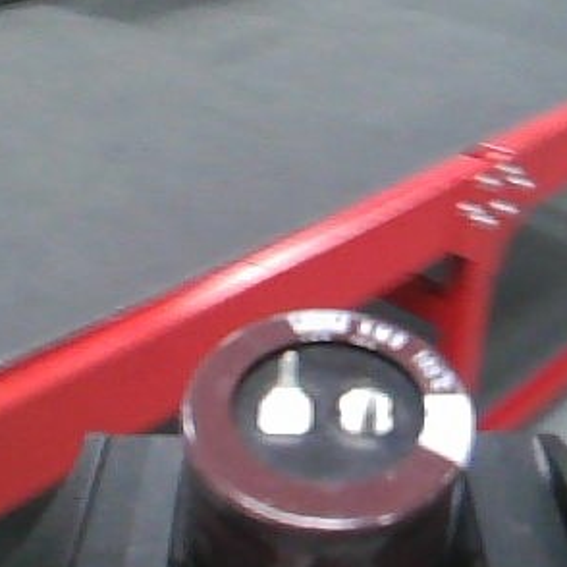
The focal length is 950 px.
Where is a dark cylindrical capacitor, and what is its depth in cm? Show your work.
Pixel: (324, 459)
Edge pixels: (179, 494), (454, 547)
Size in pixels = sqrt((454 - 179)^2 + (547 - 494)^2) = 280 px
Real size ≈ 3.0 cm
Distance from the camera = focal length * real size / size in pixels = 950 * 3.0 / 280 = 10.2 cm
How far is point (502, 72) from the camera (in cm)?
120.1
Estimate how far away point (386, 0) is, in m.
1.48
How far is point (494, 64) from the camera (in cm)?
122.2
